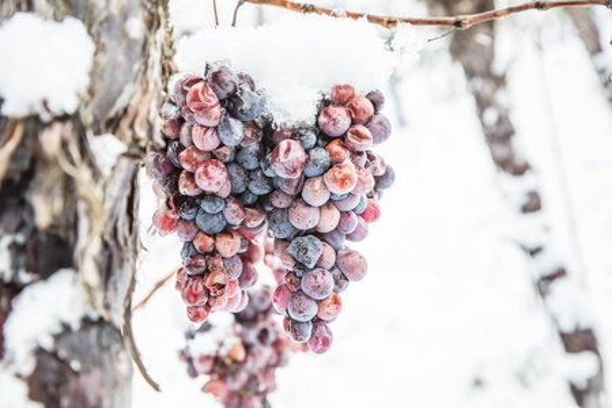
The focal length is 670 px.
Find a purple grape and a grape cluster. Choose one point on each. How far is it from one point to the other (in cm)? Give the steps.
Purple grape: pixel (289, 159), depth: about 26.1 cm
Grape cluster: pixel (271, 195), depth: about 28.1 cm
Gap across the image: about 1.6 cm
Depth gap = 28.1 - 26.1 = 2.0 cm
Straight-line distance = sqrt(gap across the image^2 + depth gap^2) = sqrt(1.6^2 + 2.0^2) = 2.6 cm
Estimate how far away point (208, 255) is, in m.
0.28
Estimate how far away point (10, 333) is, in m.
0.20
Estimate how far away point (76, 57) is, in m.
0.20
